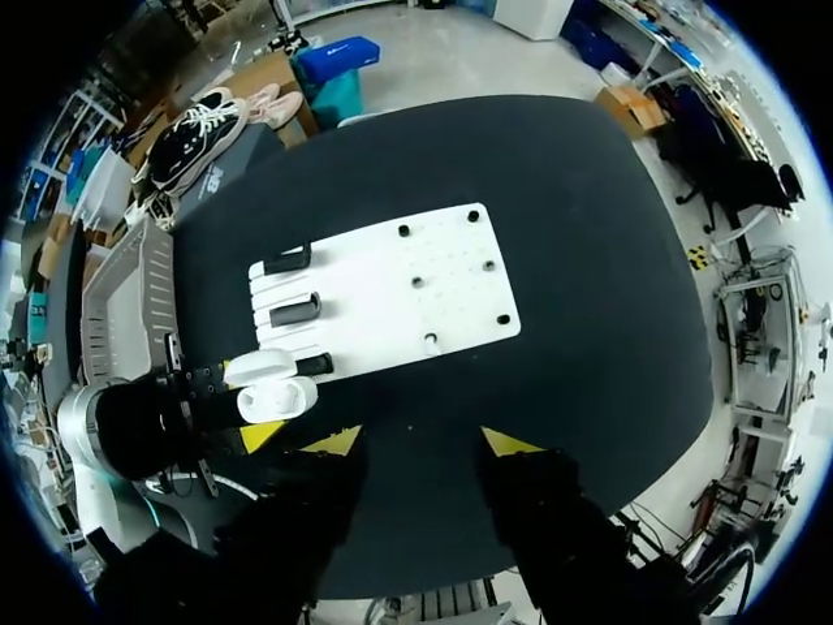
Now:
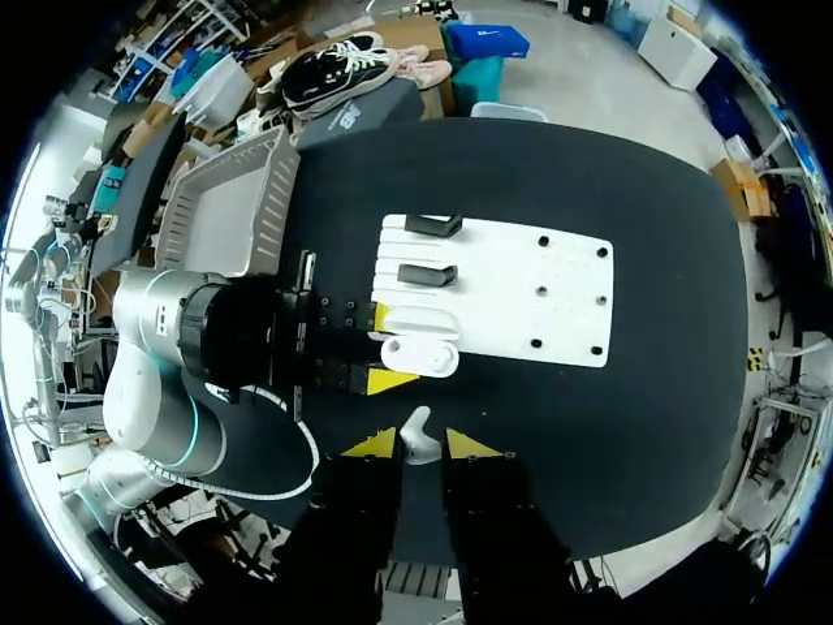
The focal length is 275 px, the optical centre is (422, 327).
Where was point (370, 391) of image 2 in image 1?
[249, 449]
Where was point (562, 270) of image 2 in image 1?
[435, 251]
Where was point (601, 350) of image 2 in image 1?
[509, 317]
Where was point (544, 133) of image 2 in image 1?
[384, 125]
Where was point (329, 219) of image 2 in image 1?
[208, 289]
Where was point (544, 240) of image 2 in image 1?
[404, 229]
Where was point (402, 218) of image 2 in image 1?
[261, 264]
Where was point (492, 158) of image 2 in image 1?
[335, 170]
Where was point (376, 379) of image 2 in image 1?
[250, 436]
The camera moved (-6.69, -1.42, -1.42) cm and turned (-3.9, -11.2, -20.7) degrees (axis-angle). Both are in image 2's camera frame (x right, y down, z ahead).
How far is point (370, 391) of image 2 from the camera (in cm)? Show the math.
Match in image 1: (249, 449)
Lens distortion: too large to triangulate
Depth: about 18.5 cm
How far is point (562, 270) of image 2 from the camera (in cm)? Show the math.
Match in image 1: (435, 251)
Lens distortion: too large to triangulate
Depth: about 29.3 cm
